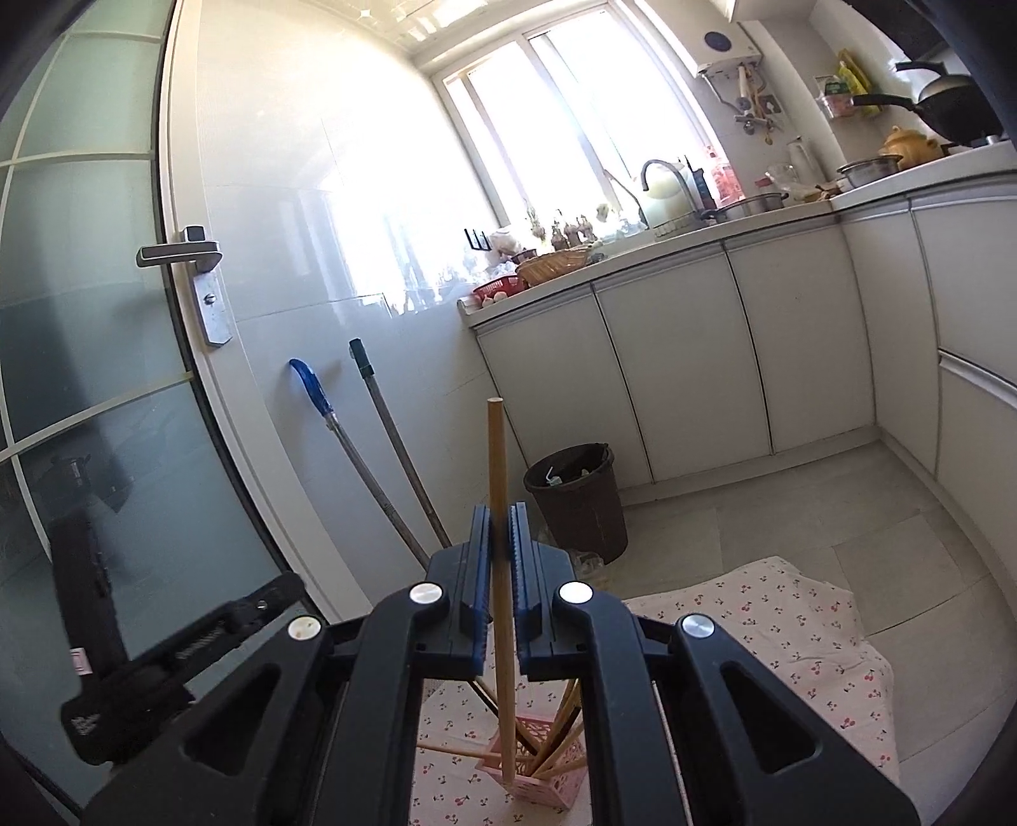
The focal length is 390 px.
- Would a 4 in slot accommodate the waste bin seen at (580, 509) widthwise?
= no
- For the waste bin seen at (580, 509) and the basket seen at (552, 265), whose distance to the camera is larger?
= basket
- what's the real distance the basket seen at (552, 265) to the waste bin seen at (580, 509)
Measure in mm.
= 742
